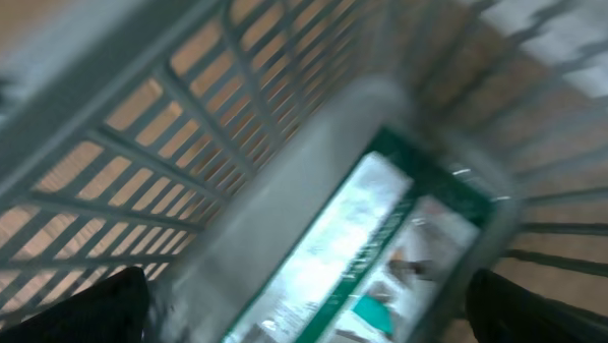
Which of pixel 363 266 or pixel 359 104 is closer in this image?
pixel 363 266

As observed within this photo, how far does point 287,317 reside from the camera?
30.4 cm

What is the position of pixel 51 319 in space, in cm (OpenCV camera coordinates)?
(-5.0, 2.9, 6.5)

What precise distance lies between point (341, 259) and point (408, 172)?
0.109 metres

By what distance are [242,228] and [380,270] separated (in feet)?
0.451

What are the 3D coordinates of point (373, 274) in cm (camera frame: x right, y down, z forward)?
(6.5, 9.6, 31.0)

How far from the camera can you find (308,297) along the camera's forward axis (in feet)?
1.004

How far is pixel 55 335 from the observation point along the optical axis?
0.064 m

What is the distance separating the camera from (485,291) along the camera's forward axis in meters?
0.085

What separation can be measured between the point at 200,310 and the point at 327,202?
6.18 inches

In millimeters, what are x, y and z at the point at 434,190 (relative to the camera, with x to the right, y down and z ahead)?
(130, 19, 329)

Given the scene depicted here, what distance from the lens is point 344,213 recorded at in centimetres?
32.2

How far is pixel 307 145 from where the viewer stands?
1.106 ft

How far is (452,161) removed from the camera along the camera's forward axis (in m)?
0.335

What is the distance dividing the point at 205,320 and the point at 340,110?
242mm

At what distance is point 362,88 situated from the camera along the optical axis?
0.344m

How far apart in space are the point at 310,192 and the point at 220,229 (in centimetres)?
9.4

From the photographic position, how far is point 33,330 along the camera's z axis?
2.41 inches

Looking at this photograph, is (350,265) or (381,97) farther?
(381,97)

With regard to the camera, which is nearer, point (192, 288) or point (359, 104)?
point (192, 288)

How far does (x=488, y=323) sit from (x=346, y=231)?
0.235 meters
